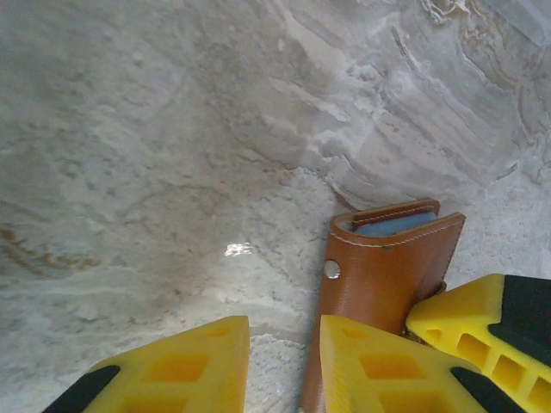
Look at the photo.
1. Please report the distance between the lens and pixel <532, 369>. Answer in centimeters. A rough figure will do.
10
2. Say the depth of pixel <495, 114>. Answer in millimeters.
170
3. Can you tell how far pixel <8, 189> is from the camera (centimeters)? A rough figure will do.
7
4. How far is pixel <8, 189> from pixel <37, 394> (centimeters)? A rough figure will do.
5
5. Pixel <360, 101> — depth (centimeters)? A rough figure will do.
11
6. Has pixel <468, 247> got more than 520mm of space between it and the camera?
no
